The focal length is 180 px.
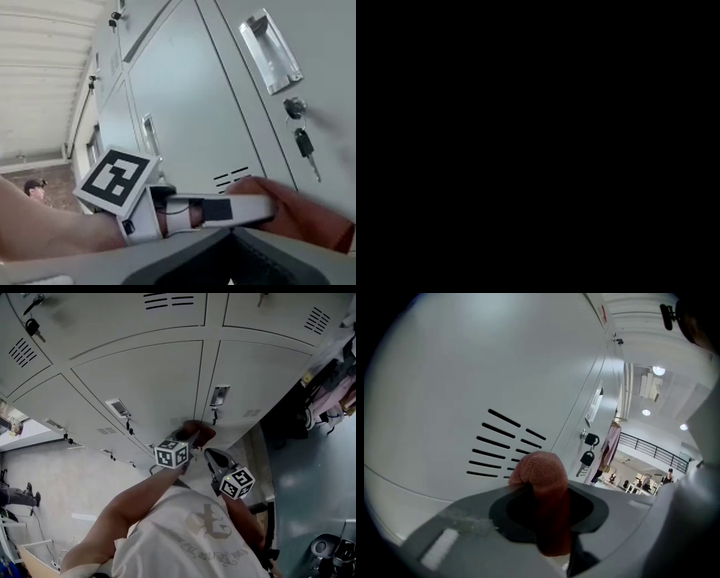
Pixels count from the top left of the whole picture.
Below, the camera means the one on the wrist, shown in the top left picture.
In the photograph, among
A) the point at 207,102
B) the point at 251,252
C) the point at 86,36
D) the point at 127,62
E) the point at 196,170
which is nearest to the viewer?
the point at 251,252

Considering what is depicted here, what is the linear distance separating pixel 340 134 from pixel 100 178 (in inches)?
9.05

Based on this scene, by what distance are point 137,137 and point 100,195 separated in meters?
0.301

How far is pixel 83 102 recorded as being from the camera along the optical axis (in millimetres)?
3098

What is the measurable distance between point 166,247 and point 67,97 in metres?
3.656

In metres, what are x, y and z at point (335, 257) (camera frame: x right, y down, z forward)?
(0.065, 0.053, 0.050)

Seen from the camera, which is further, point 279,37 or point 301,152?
point 279,37

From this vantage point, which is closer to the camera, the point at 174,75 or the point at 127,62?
the point at 174,75

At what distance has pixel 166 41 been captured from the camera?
0.327 metres

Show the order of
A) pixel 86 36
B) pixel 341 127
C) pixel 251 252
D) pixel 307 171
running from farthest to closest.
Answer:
pixel 86 36
pixel 307 171
pixel 341 127
pixel 251 252

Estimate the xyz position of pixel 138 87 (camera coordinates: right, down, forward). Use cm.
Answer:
(-9.6, -12.8, 42.5)

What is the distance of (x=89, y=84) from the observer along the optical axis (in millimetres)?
668

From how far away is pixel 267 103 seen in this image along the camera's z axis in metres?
0.182

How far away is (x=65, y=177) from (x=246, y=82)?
18.241 feet

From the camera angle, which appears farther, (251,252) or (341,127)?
(341,127)

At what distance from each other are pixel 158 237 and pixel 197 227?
3.7 centimetres

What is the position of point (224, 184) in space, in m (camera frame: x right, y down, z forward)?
(0.065, 0.061, 0.245)

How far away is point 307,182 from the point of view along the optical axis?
0.152 metres

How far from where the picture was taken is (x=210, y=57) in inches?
9.60

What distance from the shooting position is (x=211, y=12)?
235 mm

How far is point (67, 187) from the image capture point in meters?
4.635

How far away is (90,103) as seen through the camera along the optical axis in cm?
300.1

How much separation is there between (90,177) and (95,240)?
0.185ft
